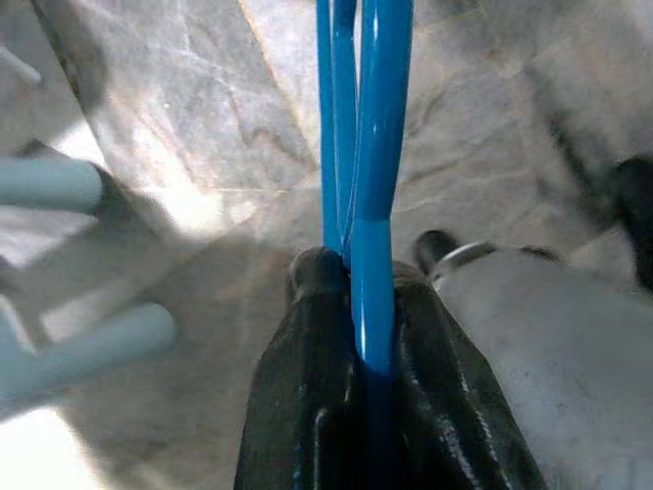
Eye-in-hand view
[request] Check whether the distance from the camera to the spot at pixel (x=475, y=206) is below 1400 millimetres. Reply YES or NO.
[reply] YES.
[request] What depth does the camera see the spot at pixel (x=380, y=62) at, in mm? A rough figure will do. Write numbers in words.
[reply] Fifty-nine millimetres.
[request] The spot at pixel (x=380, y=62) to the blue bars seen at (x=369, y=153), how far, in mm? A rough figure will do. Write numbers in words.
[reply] Thirteen millimetres.
